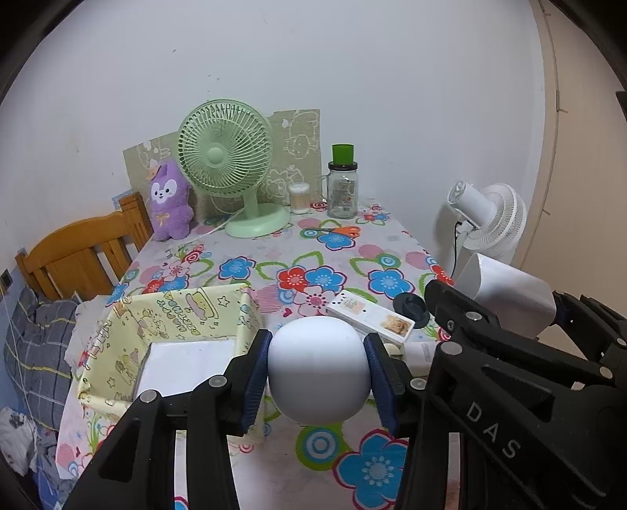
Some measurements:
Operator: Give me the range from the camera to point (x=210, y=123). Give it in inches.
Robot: 14.1 in.
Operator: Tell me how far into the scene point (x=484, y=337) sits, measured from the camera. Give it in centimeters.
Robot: 6.8 cm.
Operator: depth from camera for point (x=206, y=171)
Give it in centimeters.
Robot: 42.1 cm.
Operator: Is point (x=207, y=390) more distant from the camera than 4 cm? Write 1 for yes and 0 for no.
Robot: 1
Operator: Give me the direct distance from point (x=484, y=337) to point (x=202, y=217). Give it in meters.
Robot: 0.765 m.
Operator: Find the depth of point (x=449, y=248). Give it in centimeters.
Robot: 93.7 cm.
